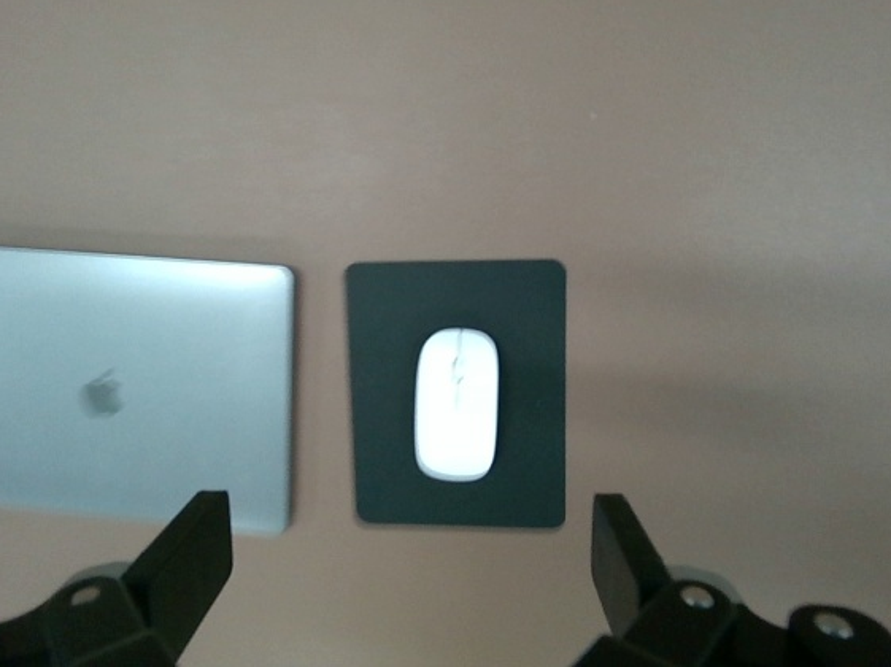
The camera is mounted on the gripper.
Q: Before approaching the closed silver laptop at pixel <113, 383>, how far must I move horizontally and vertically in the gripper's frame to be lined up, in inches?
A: left: 9.9 in, down: 1.4 in
